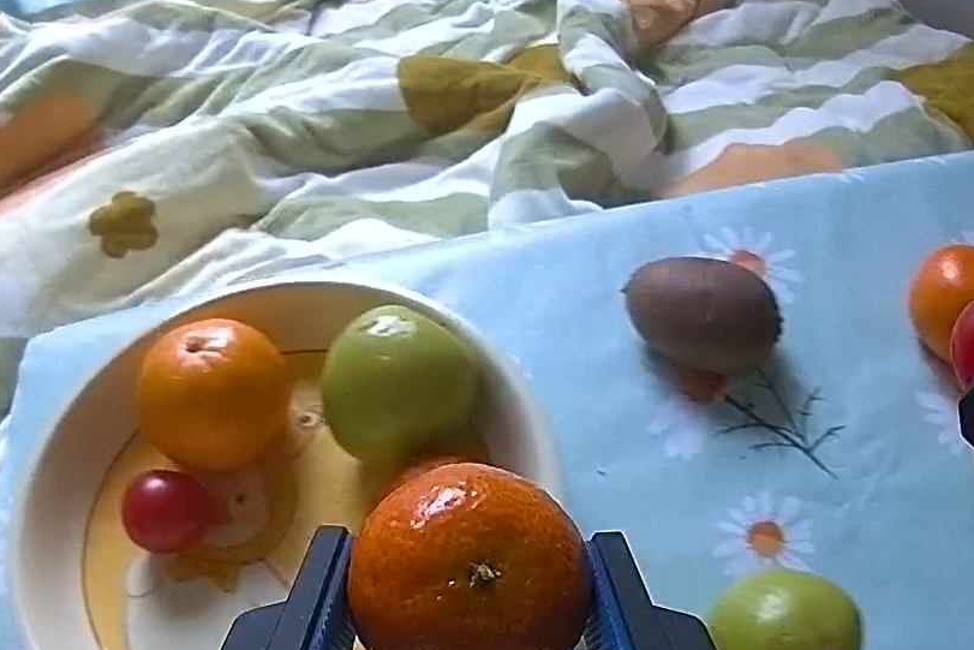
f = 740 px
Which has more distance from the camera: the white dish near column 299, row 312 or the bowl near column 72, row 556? the white dish
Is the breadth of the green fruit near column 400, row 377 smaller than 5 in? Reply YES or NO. YES
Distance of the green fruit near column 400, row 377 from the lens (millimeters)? 240 mm
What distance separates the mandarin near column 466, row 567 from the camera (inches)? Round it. 4 in
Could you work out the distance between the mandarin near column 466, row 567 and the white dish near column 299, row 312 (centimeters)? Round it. 22 cm
